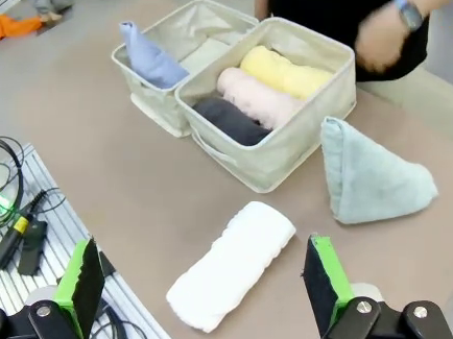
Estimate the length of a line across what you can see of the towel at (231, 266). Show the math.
True size: about 8.3 cm
Edge pixels: (210, 248), (252, 285)
Size in the image = sqrt((252 - 210)^2 + (285 - 248)^2) = 56 px
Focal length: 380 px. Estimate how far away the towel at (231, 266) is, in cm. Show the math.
Depth = focal length * true size / size in the image = 380 * 8.3 / 56 = 56.3 cm
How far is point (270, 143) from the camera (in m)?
0.571
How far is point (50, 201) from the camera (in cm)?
97.0
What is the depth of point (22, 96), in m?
1.064
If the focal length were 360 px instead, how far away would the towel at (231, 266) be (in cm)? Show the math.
Depth = focal length * true size / size in the image = 360 * 8.3 / 56 = 53.4 cm
